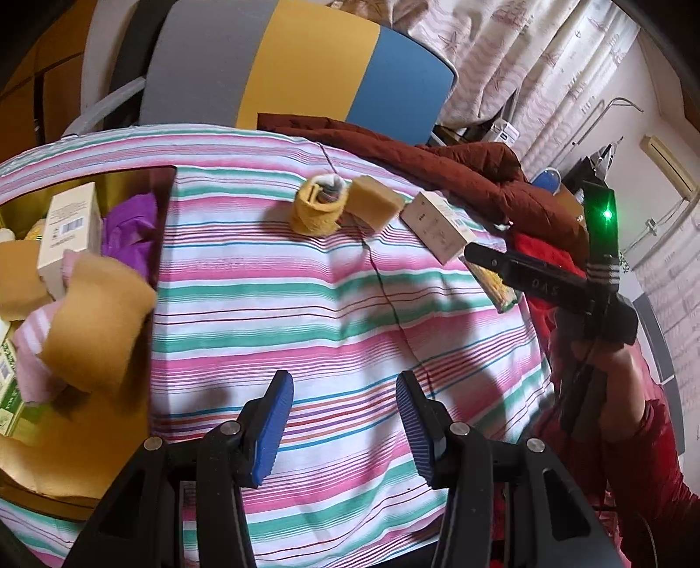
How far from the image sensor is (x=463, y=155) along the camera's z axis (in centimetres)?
52.2

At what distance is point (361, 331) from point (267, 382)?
0.307 ft

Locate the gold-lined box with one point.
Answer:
(79, 441)

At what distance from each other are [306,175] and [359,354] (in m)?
0.265

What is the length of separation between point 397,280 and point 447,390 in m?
0.127

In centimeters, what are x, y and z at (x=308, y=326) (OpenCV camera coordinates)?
(-2.9, 1.8, 21.6)

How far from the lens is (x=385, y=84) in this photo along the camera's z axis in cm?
72.8

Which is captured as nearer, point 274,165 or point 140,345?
point 140,345

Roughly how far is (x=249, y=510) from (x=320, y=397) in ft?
0.321

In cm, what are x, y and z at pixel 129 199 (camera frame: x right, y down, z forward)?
(-19.8, -9.8, 17.6)

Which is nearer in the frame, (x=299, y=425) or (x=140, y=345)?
(x=140, y=345)

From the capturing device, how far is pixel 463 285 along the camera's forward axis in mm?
346

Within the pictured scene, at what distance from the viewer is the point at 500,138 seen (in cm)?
93.4

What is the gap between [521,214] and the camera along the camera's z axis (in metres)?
0.452

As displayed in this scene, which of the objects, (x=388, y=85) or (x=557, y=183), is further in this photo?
(x=557, y=183)

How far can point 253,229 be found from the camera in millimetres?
250

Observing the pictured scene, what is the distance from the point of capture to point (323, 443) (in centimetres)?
16.8

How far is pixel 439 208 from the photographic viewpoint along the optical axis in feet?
1.094
